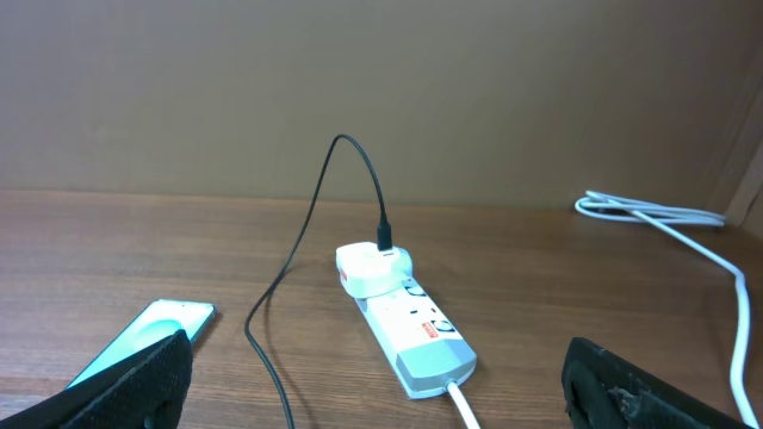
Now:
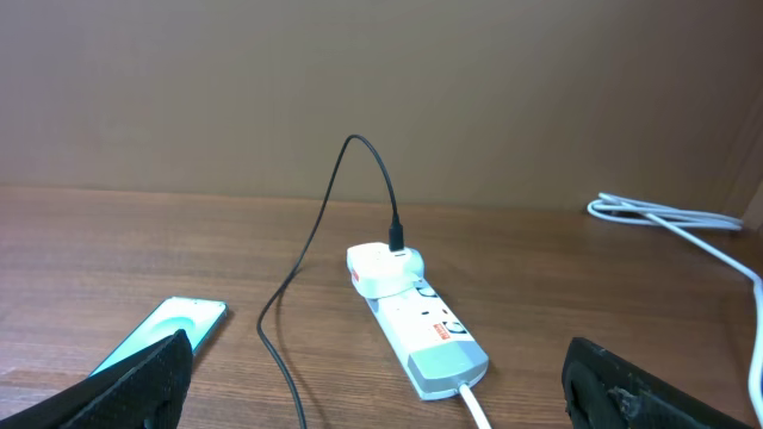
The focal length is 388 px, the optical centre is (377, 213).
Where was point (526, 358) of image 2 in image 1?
[514, 355]
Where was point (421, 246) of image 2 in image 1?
[410, 245]
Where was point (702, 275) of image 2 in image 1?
[686, 271]
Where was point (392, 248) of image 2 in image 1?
[381, 247]
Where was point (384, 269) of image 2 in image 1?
[372, 269]
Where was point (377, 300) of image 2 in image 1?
[365, 300]
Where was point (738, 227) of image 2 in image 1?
[721, 222]
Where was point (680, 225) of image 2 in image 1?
[664, 222]
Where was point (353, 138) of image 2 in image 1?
[341, 138]
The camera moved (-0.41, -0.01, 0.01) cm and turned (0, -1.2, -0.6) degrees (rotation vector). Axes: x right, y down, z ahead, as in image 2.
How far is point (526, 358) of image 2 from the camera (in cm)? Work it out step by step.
Match in image 1: (514, 355)
Lens distortion: small
With the camera's turn undone = (514, 355) rotated by (0, 1.2, 0.6) degrees = (522, 358)
Parallax in x = 522 - 526 = -4 px, too small to triangulate
Depth by eye ≈ 34.3 cm
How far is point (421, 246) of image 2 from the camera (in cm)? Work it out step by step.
Match in image 1: (410, 245)
Lens distortion: small
With the camera's turn undone = (410, 245) rotated by (0, 1.2, 0.6) degrees = (418, 245)
Parallax in x = 418 - 421 = -3 px, too small to triangulate
Depth by eye ≈ 52.2 cm
